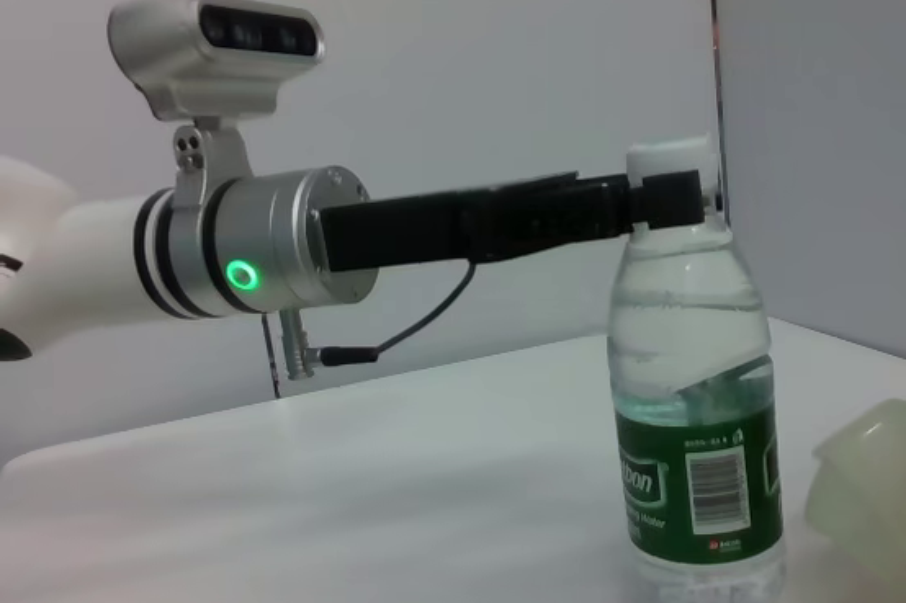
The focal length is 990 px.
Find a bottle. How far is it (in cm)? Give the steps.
Pixel: (689, 342)
Edges: (619, 429), (772, 413)
Span in the image = √((772 − 619)² + (429 − 413)²) = 154 px
Actual span ≈ 5.7 cm
Distance from the camera = focal length × actual span / span in the image = 990 × 5.7 / 154 = 36.6 cm
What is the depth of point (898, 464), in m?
0.430
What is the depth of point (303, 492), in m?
0.579
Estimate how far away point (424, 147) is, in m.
0.786
